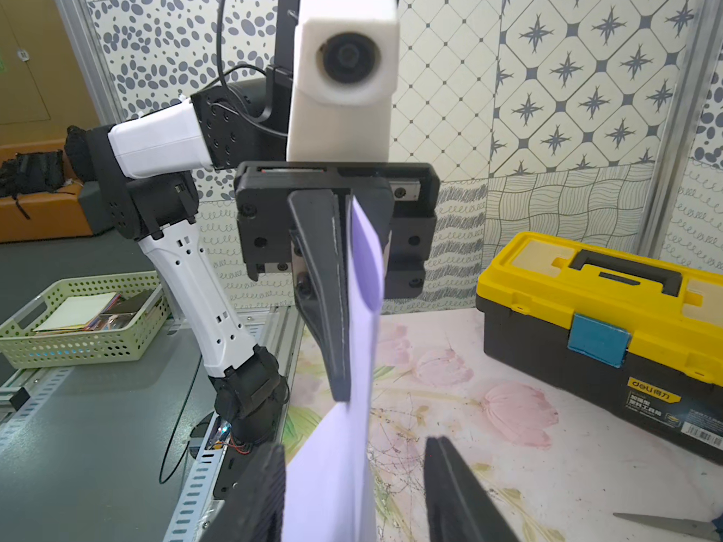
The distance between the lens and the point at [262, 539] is 8 centimetres.
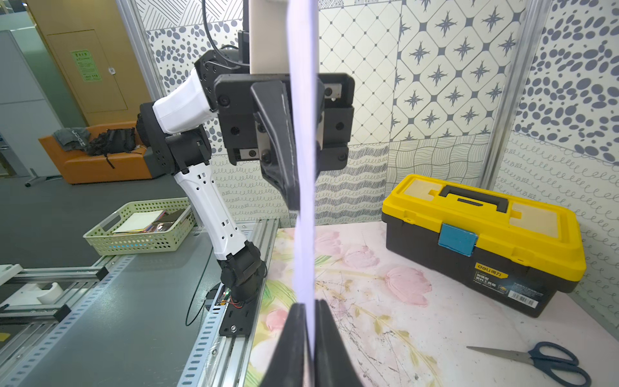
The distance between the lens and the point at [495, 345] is 42 centimetres.
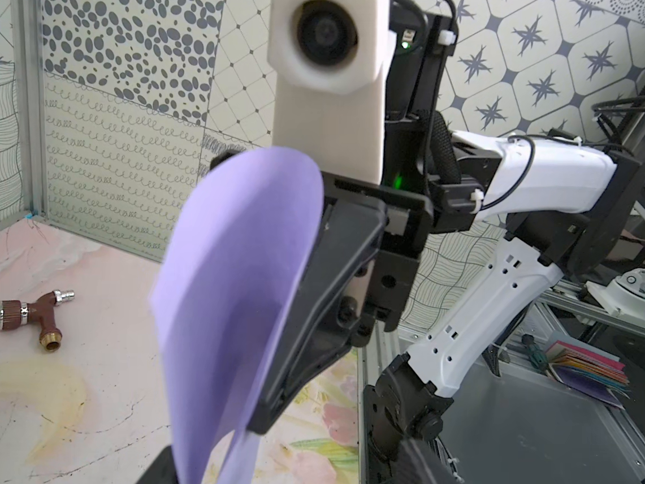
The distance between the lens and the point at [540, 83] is 65 centimetres.
